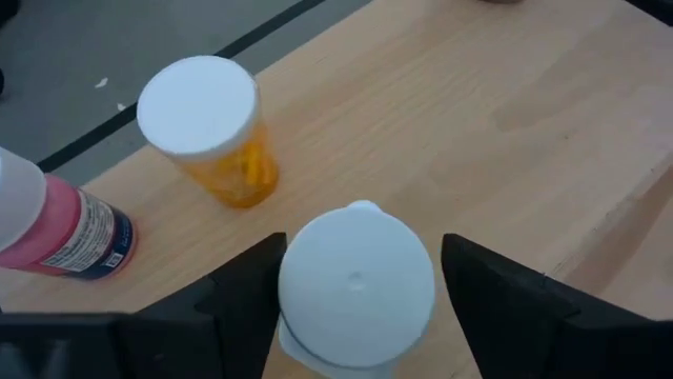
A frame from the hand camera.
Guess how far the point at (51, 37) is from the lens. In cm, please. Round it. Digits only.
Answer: 148
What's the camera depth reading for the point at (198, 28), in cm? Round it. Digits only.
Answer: 149
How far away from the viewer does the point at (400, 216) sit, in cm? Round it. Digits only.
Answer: 18
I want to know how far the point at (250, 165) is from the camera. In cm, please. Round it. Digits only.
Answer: 15
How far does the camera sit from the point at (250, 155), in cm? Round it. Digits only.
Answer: 14
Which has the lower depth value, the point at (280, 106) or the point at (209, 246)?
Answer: point at (209, 246)
